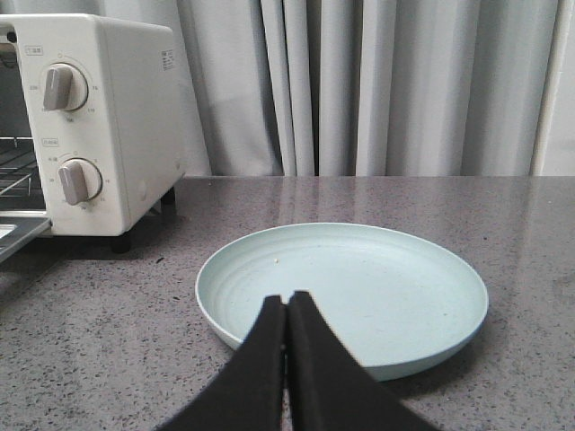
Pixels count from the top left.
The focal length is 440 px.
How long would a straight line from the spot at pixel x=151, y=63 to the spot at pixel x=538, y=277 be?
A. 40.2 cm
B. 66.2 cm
A. 40.2 cm
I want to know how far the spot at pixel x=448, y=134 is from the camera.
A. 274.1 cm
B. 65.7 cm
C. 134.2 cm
B. 65.7 cm
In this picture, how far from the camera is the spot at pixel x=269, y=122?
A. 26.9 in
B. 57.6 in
A. 26.9 in
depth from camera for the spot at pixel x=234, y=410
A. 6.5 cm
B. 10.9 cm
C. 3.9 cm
A. 6.5 cm
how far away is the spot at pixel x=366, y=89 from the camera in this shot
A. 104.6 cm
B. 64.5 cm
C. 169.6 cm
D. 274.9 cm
B. 64.5 cm
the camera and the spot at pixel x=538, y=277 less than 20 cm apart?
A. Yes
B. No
B. No
